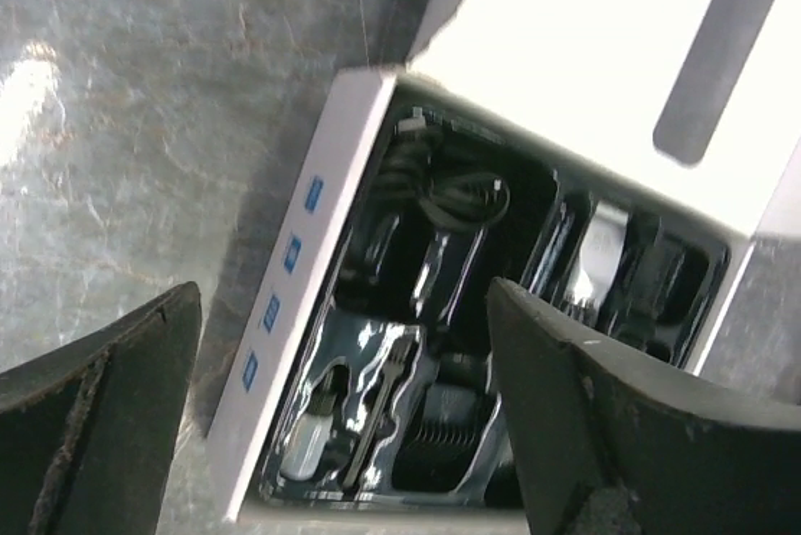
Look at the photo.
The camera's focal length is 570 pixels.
Query: The small bottle seen at column 310, row 433, length end to end?
Options: 0.051 metres | 0.025 metres
Result: 0.051 metres
Query: Depth to the small bottle seen at column 310, row 433, please.
Options: 0.260 metres | 0.481 metres
Result: 0.260 metres
Query: From where this photo was taken, how far away is the box seen at column 564, row 39?
Options: 0.114 metres | 0.248 metres | 0.544 metres
Result: 0.248 metres
